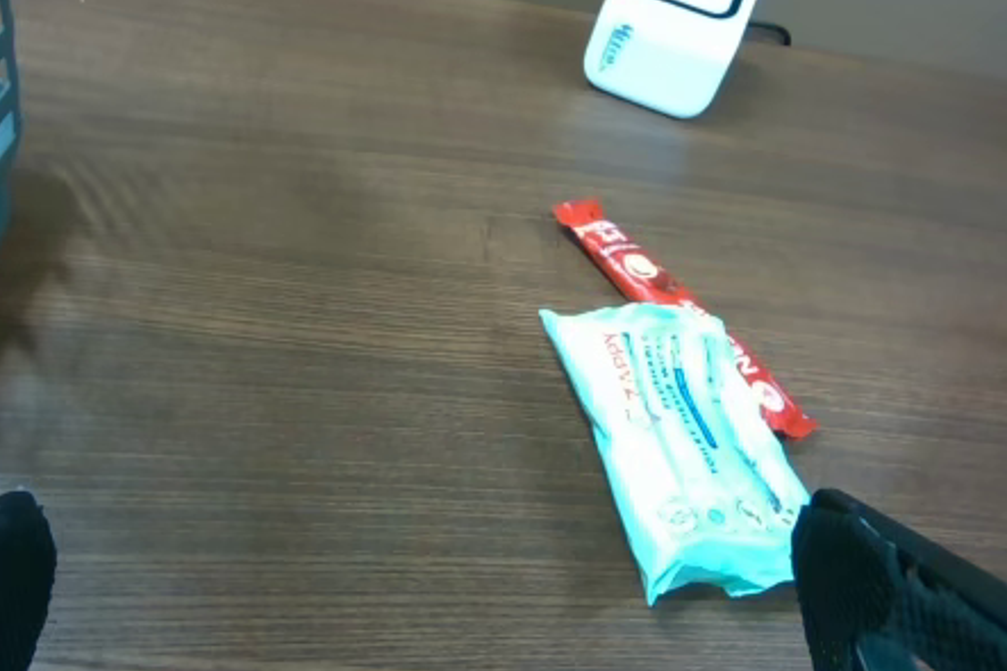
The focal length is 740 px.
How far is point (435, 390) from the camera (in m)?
0.297
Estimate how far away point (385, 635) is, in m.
0.225
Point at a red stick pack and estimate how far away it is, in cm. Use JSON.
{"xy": [644, 280], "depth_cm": 35.0}
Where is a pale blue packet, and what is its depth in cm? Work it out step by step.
Pixel: (710, 494)
Endpoints: (636, 302), (745, 592)
Size in the image = sqrt((745 - 636)^2 + (592 - 302)^2) = 310 px
True size: about 11.6 cm
Depth = focal length * true size / size in the image = 740 * 11.6 / 310 = 27.7 cm
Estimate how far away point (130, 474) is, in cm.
24.8
